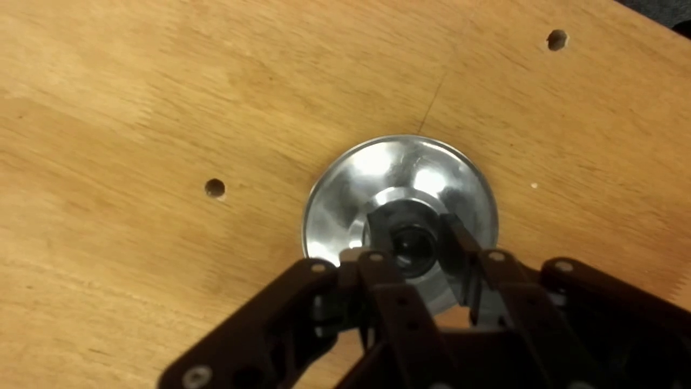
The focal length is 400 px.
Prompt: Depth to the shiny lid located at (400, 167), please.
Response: 0.183 m from the camera.

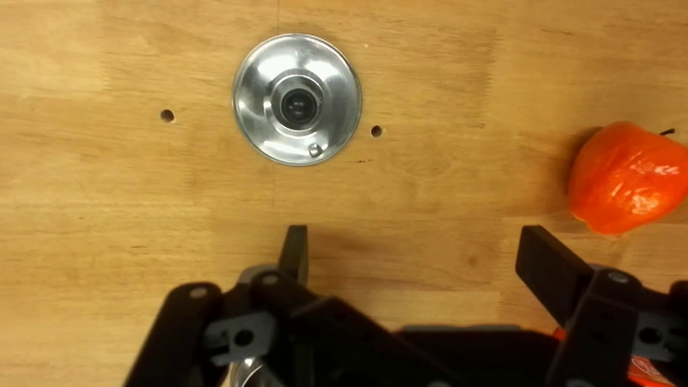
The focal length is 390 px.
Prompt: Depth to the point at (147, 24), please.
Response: 0.269 m from the camera.

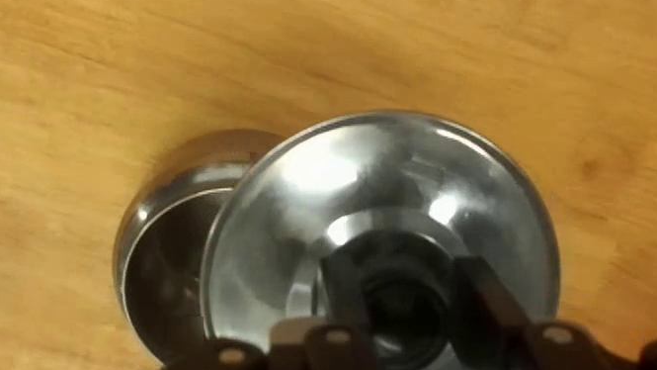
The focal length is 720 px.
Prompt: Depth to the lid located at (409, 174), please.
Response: 0.183 m from the camera.

